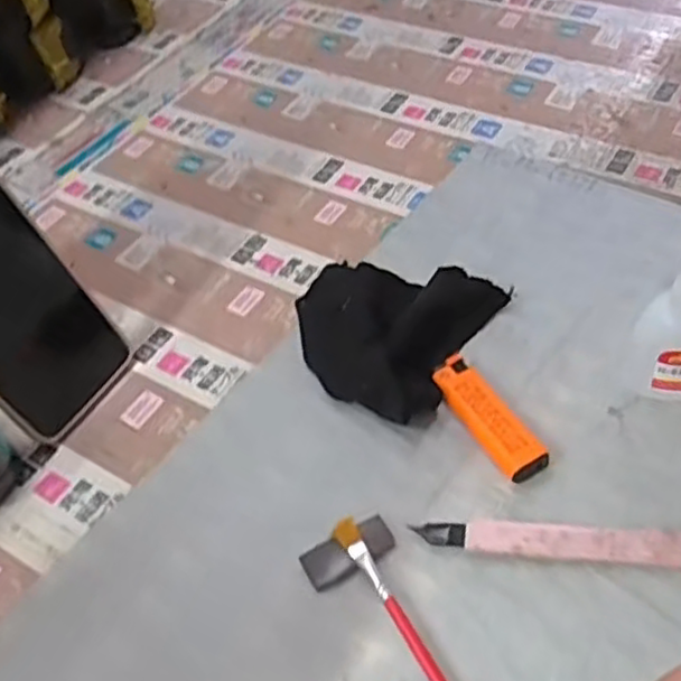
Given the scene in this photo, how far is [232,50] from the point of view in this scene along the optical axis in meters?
0.704

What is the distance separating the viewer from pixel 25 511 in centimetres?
41.9

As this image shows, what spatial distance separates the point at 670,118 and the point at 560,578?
36.5 cm

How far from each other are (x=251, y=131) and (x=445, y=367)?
0.299 meters

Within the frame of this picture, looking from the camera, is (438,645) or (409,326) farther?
(409,326)

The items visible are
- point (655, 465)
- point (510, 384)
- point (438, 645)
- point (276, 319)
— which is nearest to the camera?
point (438, 645)

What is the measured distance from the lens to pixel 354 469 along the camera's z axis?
1.300 feet

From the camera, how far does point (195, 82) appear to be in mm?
679

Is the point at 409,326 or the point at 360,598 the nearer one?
the point at 360,598

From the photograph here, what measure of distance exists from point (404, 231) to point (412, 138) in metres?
0.106

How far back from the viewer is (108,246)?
1.816 ft

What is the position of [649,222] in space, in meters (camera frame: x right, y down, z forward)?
(0.201, -0.077, 0.485)

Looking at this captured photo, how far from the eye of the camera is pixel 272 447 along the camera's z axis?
41.6cm

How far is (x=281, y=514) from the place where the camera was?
38.9cm

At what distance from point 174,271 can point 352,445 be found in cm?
19.6

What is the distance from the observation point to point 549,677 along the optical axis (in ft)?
1.053

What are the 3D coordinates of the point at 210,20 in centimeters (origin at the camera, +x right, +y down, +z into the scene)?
(-12.5, -30.7, 74.4)

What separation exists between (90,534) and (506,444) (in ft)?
0.711

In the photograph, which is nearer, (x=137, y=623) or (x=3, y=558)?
(x=137, y=623)

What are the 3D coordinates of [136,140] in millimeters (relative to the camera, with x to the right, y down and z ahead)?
(-165, -162, 634)

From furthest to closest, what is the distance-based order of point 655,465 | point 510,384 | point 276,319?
point 276,319
point 510,384
point 655,465

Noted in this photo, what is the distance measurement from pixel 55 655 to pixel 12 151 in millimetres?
435

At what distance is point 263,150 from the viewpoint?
601 millimetres
